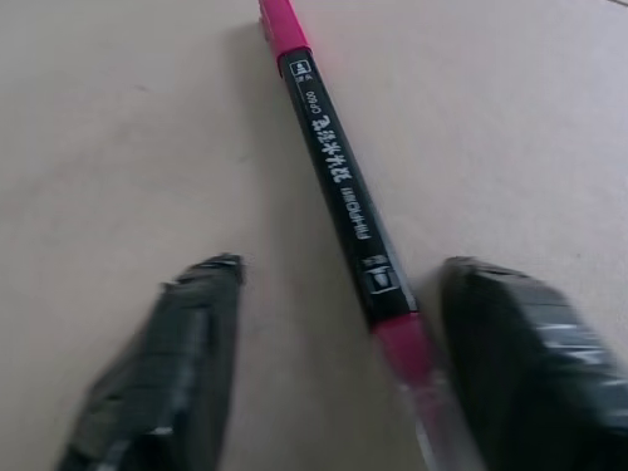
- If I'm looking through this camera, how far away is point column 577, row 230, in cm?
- approx. 10.5 centimeters
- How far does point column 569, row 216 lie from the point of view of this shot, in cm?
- approx. 10.7 centimeters
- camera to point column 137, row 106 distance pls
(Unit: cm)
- approx. 13.7 centimeters
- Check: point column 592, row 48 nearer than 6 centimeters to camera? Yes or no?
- no
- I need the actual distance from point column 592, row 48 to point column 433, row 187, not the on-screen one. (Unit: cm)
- approx. 6.8 centimeters
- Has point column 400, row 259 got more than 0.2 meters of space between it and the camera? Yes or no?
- no
